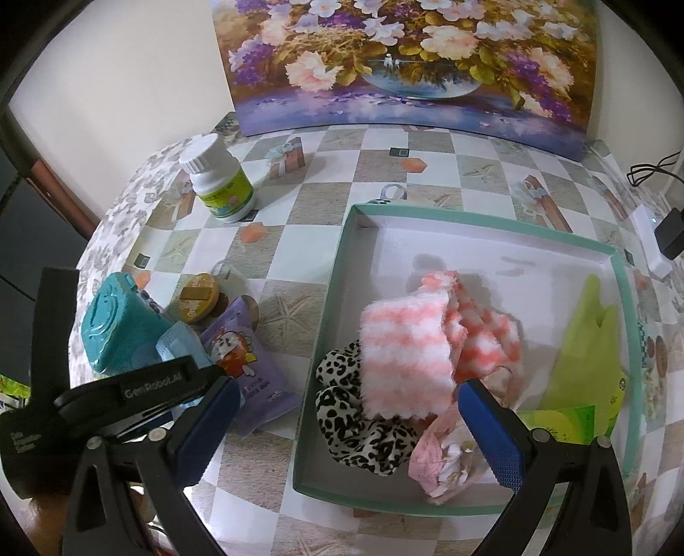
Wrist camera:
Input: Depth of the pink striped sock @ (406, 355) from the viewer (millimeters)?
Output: 147 millimeters
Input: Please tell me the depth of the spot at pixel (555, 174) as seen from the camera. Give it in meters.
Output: 0.242 meters
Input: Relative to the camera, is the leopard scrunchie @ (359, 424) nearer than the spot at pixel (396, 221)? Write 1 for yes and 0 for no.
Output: 1
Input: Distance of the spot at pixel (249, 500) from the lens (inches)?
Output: 6.1 inches
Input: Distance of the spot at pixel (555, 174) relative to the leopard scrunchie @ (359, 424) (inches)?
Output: 15.1 inches
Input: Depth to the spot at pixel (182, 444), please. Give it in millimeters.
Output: 60 millimeters
